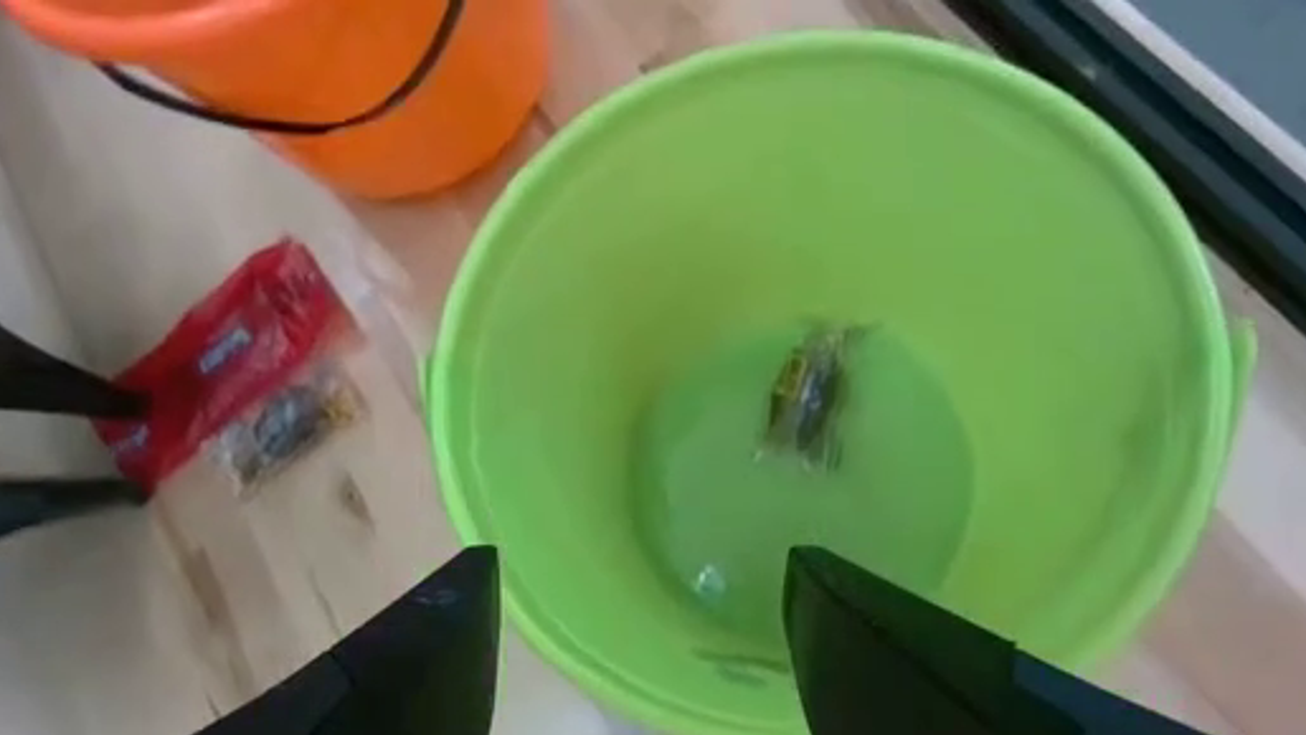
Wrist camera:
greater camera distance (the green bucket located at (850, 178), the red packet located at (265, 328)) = the red packet
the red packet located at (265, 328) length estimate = 11.1 cm
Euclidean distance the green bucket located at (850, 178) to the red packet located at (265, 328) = 22.9 cm
